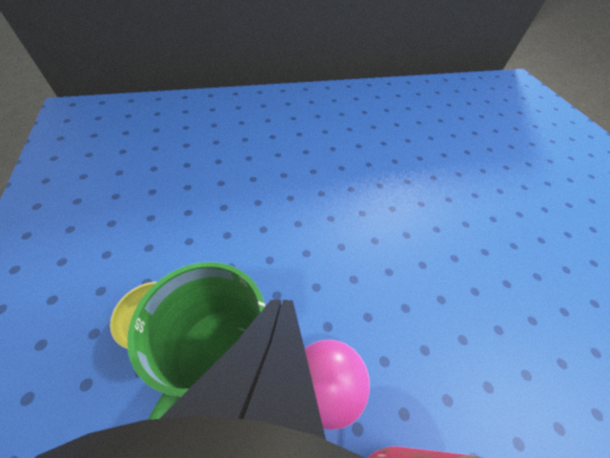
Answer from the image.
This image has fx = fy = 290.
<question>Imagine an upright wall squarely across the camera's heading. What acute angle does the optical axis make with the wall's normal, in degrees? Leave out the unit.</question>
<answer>54</answer>
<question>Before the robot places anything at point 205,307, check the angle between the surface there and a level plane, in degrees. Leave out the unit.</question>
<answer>86</answer>
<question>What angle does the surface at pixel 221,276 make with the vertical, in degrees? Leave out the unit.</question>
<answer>0</answer>
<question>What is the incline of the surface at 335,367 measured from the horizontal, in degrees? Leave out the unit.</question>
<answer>9</answer>
